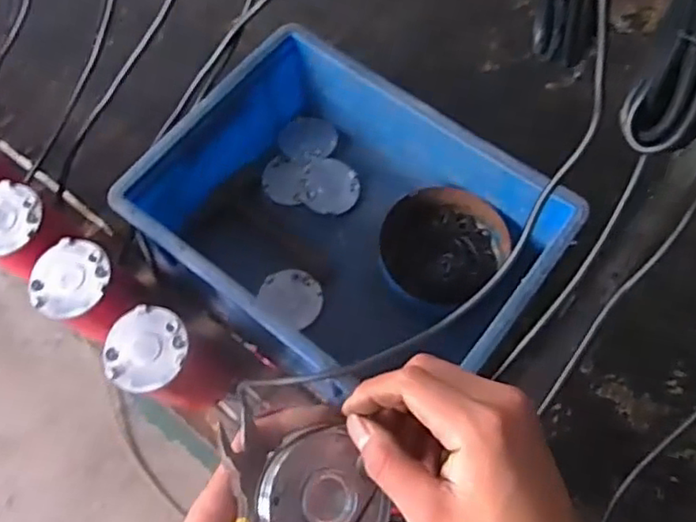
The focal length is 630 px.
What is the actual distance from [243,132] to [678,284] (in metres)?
0.563

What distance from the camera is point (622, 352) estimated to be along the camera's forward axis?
0.726m

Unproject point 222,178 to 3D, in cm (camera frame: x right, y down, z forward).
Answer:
(-15.9, -10.5, 80.2)

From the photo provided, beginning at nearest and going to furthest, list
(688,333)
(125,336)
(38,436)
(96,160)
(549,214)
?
(125,336) → (549,214) → (688,333) → (96,160) → (38,436)

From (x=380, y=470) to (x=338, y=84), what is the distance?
547 millimetres

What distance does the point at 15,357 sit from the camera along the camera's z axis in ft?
5.206

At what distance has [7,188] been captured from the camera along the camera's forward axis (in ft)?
2.077

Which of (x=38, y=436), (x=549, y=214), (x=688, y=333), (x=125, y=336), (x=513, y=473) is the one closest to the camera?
(x=513, y=473)

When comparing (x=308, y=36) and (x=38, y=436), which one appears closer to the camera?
(x=308, y=36)

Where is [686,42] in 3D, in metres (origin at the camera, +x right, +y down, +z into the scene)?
(0.201, -0.130, 0.375)

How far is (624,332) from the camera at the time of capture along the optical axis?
73.4 centimetres

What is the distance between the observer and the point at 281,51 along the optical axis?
738 mm

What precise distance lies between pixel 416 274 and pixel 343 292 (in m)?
0.090

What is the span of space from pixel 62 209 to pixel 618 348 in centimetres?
69.4

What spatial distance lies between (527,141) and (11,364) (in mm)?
1369

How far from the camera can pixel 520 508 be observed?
290 millimetres

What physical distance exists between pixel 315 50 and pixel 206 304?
0.323 meters

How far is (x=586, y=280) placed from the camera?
0.762 metres

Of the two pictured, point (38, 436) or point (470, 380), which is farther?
point (38, 436)

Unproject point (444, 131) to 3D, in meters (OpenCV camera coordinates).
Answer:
(0.104, -0.140, 0.686)

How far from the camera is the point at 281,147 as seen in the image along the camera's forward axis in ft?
2.709

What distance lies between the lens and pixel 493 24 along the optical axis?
0.955 metres

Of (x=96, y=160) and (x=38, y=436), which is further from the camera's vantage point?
(x=38, y=436)
